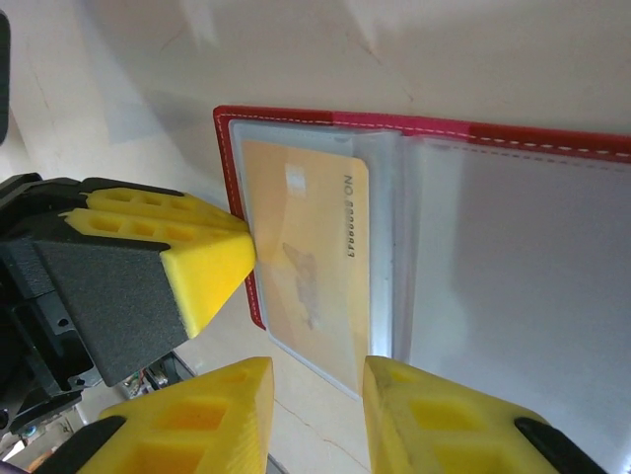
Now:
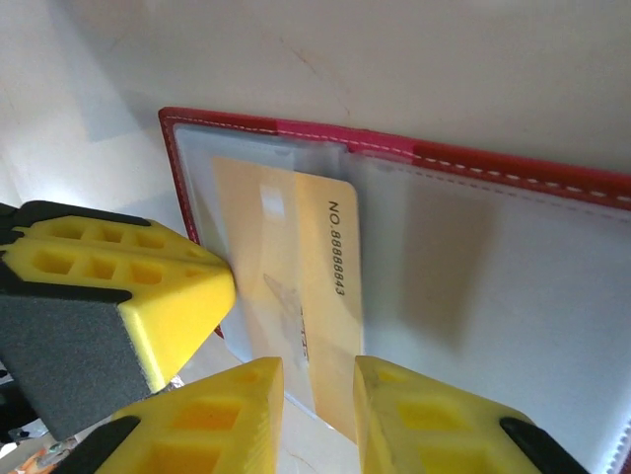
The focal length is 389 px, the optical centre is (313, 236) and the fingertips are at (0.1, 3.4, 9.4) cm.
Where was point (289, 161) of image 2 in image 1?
[348, 146]
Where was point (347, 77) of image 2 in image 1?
[410, 67]
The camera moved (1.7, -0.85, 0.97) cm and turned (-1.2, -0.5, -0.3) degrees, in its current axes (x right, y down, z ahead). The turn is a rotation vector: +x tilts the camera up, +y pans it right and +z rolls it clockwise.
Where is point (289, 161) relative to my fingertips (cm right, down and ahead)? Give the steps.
Same point in image 1: (348, 146)
Lens distortion: small
Without the rotation = (348, 146) rotated by (1.2, 0.5, 0.3) degrees = (352, 137)
Disparity in x = 352 - 289 = 63 px
Pixels from centre = 352 - 313 = 39 px
Depth = (focal length × move right - pixels from centre × move ahead) / disparity = (389 × 1.7 - 39 × 0.97) / 63 = (661.3 - 37.83) / 63 = 623.47 / 63 = 9.9 cm
Right of the camera = (x - centre x) × depth / focal length = (289 - 313) × 9.9 / 389 = -0.6 cm
Down from the camera = (y - centre y) × depth / focal length = (161 - 236) × 9.9 / 389 = -1.9 cm
Offset = (right, down, depth) - fingertips = (-0.6, -1.9, 9.9) - (0.1, 3.4, 9.4) = (-0.7, -5.3, 0.5) cm
Is that point where the fingertips would close? no
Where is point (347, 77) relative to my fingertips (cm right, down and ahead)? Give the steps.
Same point in image 1: (410, 67)
Lens distortion: small
Without the rotation = (410, 67) rotated by (1.2, 0.5, 0.3) degrees = (415, 57)
Disparity in x = 415 - 347 = 68 px
Pixels from centre = 415 - 313 = 102 px
Depth = (focal length × move right - pixels from centre × move ahead) / disparity = (389 × 1.7 - 102 × 0.97) / 68 = (661.3 - 98.94) / 68 = 562.36 / 68 = 8.3 cm
Right of the camera = (x - centre x) × depth / focal length = (347 - 313) × 8.3 / 389 = 0.7 cm
Down from the camera = (y - centre y) × depth / focal length = (77 - 236) × 8.3 / 389 = -3.4 cm
Offset = (right, down, depth) - fingertips = (0.7, -3.4, 8.3) - (0.1, 3.4, 9.4) = (0.6, -6.8, -1.1) cm
Is that point where the fingertips would close? no
